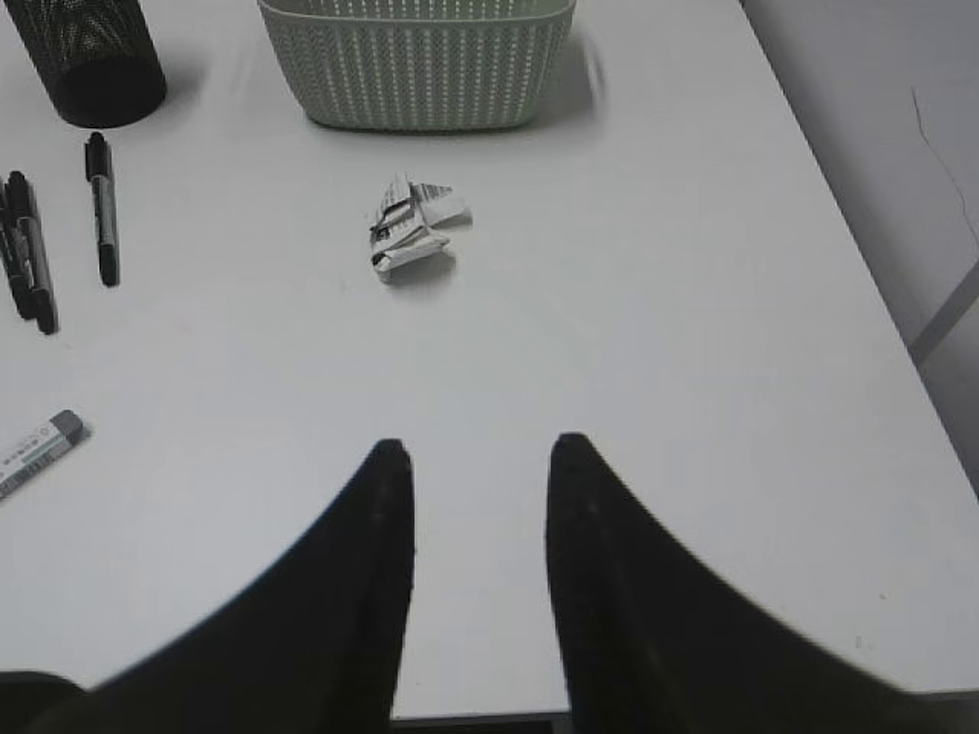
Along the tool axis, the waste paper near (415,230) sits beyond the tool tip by thirty-two centimetres.
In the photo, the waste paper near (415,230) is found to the left of the gripper.
